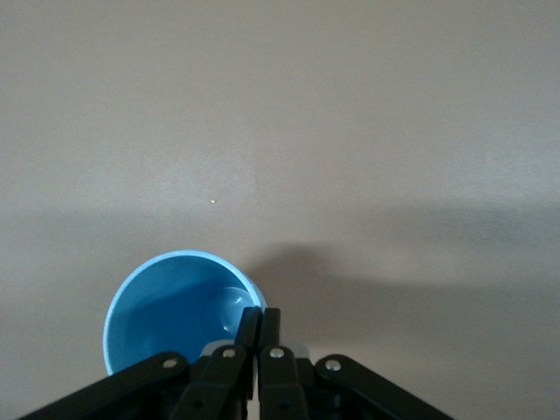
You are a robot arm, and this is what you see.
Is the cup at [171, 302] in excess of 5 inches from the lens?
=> Yep
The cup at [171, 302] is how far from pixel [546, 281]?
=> About 10.5 inches.
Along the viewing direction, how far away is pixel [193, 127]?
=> Around 11.0 inches.
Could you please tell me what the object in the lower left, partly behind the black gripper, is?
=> A blue cup.
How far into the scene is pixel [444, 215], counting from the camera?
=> That's 10.0 inches.
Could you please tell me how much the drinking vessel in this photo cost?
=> I'm sorry, but the photo doesn't show what it cost.
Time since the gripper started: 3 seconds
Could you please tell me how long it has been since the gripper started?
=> 3 seconds.
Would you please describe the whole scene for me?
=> A blue cup sits on a plain greyish surface, with its open end in view. The black jaws of a gripper reach in from the bottom edge, in front of part of the cup. Soft shadows fall across the surface to the right, and the rest of it is mostly empty.
